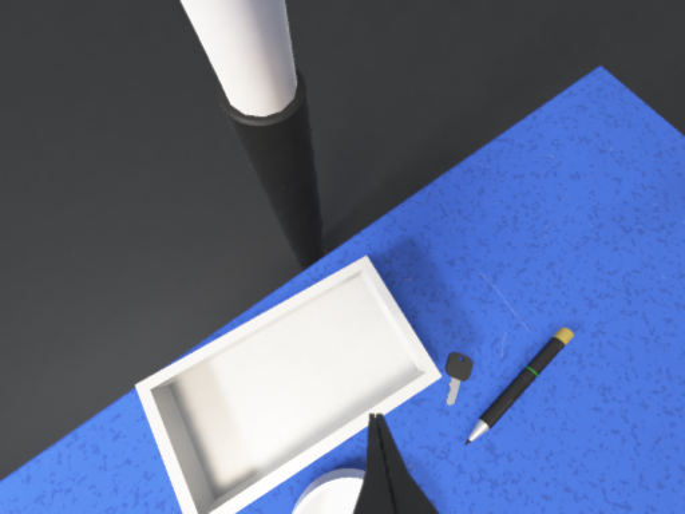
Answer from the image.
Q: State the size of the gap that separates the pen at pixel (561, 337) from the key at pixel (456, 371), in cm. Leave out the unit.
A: 2.1
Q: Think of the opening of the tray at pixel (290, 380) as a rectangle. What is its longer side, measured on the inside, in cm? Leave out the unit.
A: 18.0
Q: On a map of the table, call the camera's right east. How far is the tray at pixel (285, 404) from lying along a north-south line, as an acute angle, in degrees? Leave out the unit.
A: 57
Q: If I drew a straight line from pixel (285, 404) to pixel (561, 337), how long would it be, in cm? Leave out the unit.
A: 23.4
